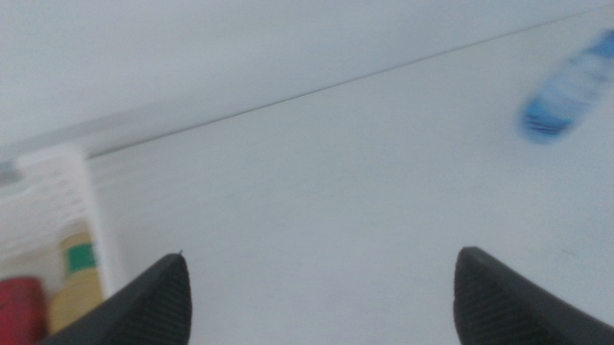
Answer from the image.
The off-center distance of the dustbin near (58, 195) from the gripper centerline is twenty-four centimetres to the left.
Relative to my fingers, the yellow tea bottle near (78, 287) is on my left.
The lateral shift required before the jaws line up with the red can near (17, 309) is twenty-six centimetres to the left.
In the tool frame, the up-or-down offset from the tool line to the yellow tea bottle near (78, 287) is eighteen centimetres down.
